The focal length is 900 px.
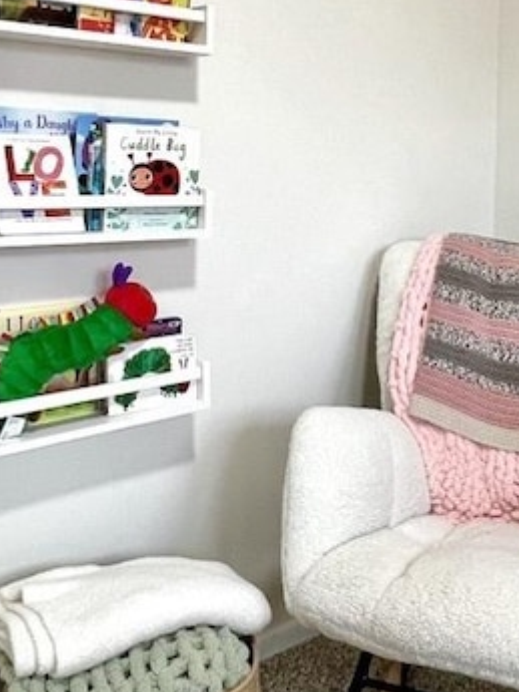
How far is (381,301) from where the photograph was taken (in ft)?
6.02

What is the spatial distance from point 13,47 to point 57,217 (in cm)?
28

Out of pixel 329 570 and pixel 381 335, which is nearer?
pixel 329 570

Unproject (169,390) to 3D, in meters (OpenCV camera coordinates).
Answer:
(-0.15, 0.07, 1.61)

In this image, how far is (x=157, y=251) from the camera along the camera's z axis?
64.8 inches

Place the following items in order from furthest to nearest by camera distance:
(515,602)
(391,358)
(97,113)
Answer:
1. (391,358)
2. (97,113)
3. (515,602)

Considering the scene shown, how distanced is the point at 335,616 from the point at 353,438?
0.31 m

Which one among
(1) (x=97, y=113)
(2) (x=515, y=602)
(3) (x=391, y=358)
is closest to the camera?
(2) (x=515, y=602)

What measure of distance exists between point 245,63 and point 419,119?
0.50m

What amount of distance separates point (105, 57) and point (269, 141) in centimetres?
38

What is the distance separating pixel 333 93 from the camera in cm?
183

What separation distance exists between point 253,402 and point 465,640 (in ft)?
2.38

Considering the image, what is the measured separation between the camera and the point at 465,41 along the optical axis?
2052mm

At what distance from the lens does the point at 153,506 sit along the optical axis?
175 centimetres

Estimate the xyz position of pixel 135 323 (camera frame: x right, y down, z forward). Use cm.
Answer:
(-20, -4, 151)

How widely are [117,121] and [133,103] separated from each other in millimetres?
74

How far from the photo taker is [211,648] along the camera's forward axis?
137cm

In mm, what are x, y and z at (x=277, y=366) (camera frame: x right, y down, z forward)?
(40, 33, 1876)

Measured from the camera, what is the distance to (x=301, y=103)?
5.85ft

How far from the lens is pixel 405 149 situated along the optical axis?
198 cm

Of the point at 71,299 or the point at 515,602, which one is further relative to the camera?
the point at 71,299

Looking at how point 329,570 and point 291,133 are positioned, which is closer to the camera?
point 329,570

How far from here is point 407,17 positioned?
1.92 metres
